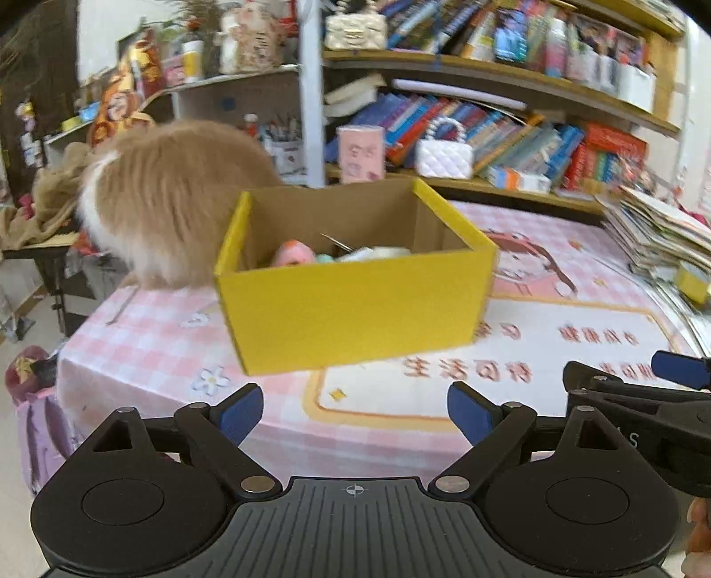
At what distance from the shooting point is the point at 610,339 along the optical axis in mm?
350

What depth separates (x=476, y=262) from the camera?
0.920ft

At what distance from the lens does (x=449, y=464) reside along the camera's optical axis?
25.8cm

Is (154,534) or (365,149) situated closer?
(154,534)

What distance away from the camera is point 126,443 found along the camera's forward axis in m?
0.075

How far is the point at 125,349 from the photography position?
0.340 m

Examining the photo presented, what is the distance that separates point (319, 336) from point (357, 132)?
17.34 inches

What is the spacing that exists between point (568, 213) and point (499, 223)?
0.264 meters

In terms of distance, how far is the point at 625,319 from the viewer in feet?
1.252

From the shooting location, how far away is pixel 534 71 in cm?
54.2

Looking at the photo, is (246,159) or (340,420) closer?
(340,420)

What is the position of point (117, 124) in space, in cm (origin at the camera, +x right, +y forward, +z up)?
(-67.9, 64.8, 51.6)

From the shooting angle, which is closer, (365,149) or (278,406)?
(278,406)

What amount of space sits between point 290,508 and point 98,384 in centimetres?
41.9

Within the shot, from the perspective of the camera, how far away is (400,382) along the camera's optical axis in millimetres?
314

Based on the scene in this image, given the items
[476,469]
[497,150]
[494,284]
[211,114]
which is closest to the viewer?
[476,469]

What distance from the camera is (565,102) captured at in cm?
64.2

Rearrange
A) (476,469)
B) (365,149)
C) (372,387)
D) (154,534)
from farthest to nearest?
(365,149)
(372,387)
(476,469)
(154,534)

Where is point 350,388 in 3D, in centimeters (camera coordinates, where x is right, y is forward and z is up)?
(-0.6, 30.9, -7.8)

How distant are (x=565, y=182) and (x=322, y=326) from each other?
2.597 feet

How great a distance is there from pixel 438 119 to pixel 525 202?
0.287 m

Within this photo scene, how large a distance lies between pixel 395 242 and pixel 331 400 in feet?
0.927

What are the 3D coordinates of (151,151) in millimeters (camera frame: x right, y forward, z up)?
(-286, 360, 216)
